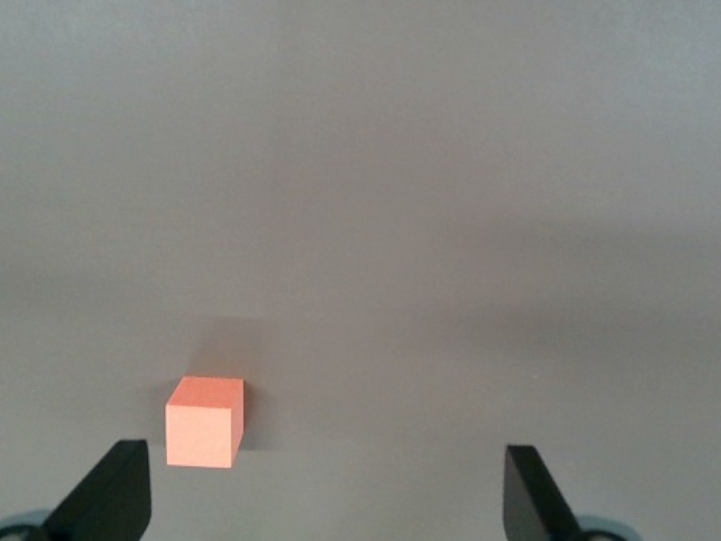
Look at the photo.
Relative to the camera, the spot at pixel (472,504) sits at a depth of 662 millimetres.
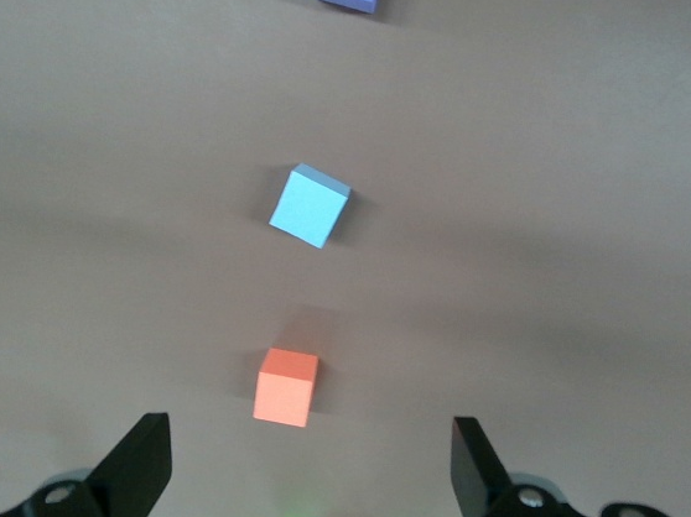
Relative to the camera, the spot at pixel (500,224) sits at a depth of 529 millimetres.
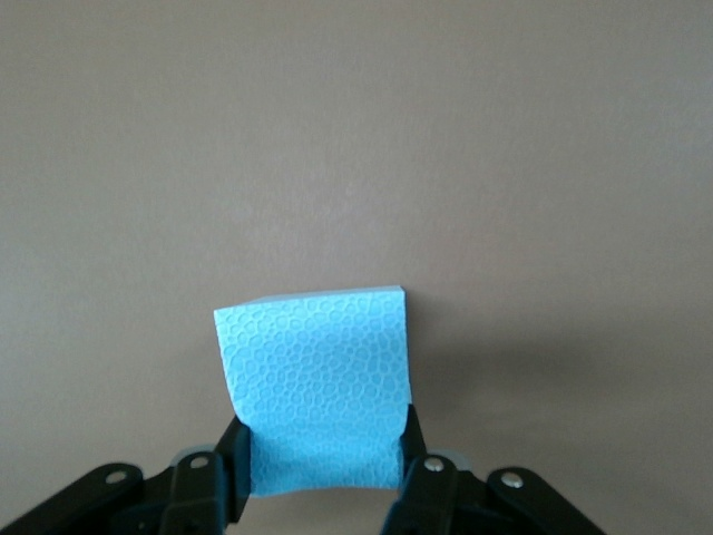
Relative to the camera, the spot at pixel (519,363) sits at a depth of 186 millimetres.
